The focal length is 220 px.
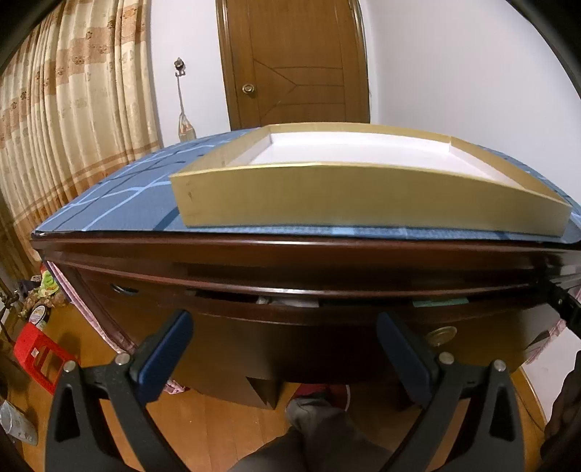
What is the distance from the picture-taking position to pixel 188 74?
0.909 metres

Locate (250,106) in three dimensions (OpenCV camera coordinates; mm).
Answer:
(-208, -844, 1117)

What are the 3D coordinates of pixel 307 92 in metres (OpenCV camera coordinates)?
(0.137, -0.959, 1.121)

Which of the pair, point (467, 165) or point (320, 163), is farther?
point (467, 165)

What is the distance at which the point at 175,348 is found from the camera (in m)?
0.083

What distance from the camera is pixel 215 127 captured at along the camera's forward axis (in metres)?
1.150

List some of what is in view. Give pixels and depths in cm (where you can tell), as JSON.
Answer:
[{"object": "blue cloth", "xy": [120, 203], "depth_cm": 16.9}, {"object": "dark wooden desk", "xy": [254, 251], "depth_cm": 9.4}, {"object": "gold shallow box", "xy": [363, 203], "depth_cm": 8.6}, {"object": "red stool", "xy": [36, 356]}]

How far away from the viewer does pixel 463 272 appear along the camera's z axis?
8.2cm

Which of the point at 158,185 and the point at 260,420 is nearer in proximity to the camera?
the point at 158,185

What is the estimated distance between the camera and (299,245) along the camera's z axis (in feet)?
0.294

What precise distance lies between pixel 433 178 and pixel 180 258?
0.124 m

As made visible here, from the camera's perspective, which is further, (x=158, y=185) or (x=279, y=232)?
(x=158, y=185)

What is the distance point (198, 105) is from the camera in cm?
104.2

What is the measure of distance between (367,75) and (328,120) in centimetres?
46.4

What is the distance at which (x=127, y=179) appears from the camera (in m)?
0.264

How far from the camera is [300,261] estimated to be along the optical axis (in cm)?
9.3

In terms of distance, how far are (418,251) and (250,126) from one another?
53.50 inches

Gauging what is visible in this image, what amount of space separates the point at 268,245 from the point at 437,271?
78mm
